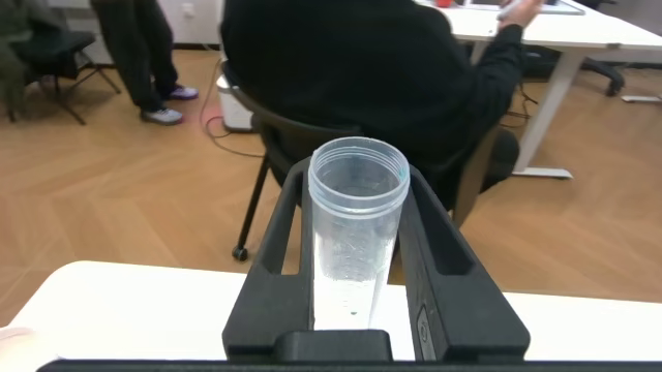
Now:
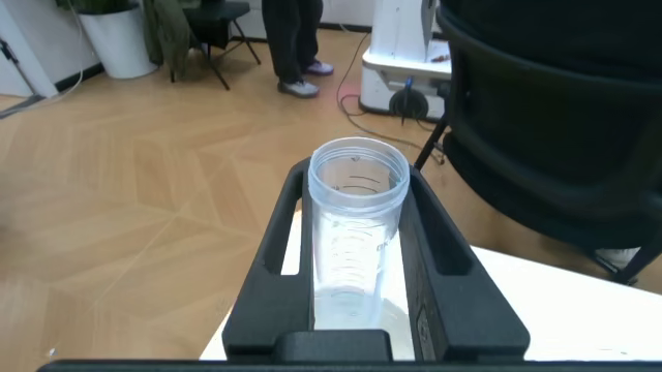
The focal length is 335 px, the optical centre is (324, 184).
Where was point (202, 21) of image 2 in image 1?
[37, 55]
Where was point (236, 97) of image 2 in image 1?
[94, 132]
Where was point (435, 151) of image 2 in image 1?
hidden
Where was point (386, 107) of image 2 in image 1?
[248, 126]
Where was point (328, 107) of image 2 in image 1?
[194, 132]
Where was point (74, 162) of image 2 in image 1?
out of view
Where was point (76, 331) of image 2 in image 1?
out of view
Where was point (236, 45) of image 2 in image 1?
[89, 74]
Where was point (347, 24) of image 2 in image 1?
[210, 43]
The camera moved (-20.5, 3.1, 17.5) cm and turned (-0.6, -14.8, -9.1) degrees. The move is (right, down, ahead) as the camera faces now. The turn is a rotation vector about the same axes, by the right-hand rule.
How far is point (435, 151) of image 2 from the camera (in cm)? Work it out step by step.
Match in image 1: hidden, so can't triangulate
Depth ≈ 155.2 cm
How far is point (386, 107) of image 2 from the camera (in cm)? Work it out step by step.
Match in image 1: (248, 126)
Lens distortion: small
With the camera's turn undone = (248, 126) rotated by (0.6, 14.8, 9.1) degrees = (346, 119)
Shift in x = 346 - 386 = -40 px
Pixels from centre = 346 - 324 = 22 px
Depth = (focal length × move right - pixels from centre × move ahead) / shift = (335 × (-20.5) - 22 × 17.5) / (-40) = (-6867.5 - 385) / (-40) = -7252.5 / (-40) = 181.3 cm
